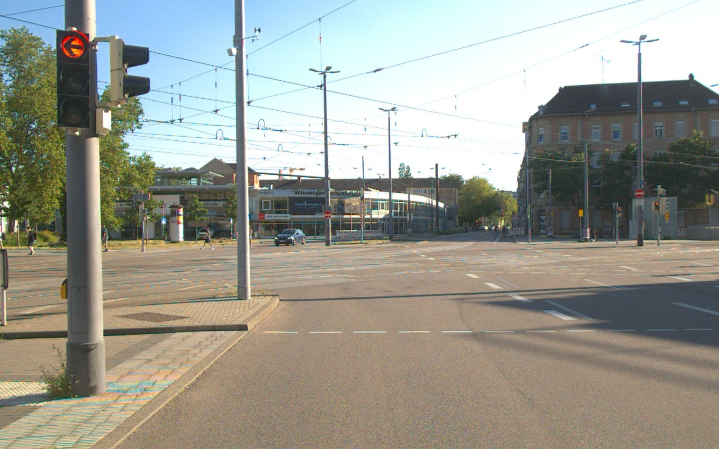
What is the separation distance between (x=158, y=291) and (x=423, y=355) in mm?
10237

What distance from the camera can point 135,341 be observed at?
30.8 feet

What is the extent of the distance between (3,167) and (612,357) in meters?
70.1

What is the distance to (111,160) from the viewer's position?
70.6 meters

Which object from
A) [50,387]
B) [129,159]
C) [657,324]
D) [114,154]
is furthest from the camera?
[129,159]

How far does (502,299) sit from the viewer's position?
15.3 meters

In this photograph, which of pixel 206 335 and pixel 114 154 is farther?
pixel 114 154

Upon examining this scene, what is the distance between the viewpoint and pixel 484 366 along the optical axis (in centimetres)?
769

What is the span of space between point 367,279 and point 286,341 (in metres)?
10.6

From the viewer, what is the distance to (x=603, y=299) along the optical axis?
15.6 metres

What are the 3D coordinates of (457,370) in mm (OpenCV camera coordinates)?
(1097, 1563, 7513)

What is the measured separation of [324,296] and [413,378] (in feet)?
27.8

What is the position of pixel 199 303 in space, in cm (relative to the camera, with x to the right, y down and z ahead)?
(-305, 144, 1288)

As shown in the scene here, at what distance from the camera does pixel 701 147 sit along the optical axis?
252 feet

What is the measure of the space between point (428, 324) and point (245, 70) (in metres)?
6.21

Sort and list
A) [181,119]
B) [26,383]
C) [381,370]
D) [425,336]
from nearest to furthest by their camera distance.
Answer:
1. [26,383]
2. [381,370]
3. [425,336]
4. [181,119]

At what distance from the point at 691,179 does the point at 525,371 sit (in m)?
79.3

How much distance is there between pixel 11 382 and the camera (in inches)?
273

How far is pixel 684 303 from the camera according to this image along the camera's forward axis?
14896 millimetres

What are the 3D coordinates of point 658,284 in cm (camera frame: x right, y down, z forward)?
(862, 164, 1931)

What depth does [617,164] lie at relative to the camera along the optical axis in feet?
260

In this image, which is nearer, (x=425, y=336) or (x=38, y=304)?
(x=425, y=336)

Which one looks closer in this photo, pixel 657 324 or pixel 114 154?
pixel 657 324
